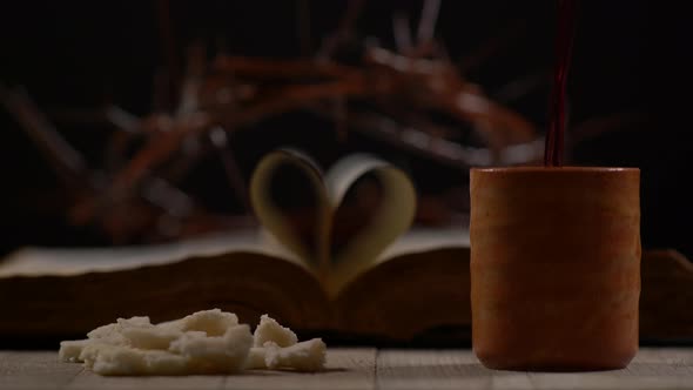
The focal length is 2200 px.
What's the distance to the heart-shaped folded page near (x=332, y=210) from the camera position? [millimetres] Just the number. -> 1145
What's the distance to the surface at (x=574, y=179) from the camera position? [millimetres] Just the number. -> 1008
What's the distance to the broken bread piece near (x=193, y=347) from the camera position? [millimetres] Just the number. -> 1019
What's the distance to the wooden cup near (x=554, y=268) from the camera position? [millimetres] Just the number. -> 1011
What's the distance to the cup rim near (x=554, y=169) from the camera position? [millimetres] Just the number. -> 1007
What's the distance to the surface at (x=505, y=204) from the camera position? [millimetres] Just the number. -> 1019
